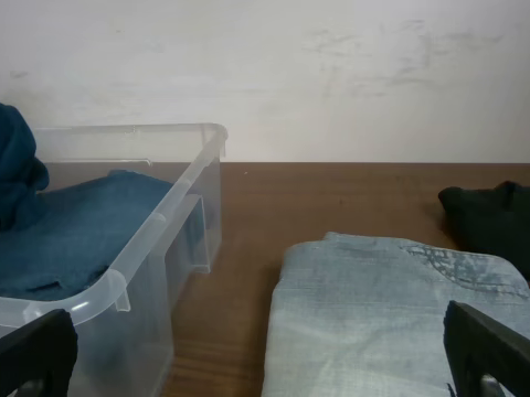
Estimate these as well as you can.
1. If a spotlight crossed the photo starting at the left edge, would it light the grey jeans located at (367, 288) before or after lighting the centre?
after
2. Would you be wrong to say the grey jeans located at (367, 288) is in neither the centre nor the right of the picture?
yes
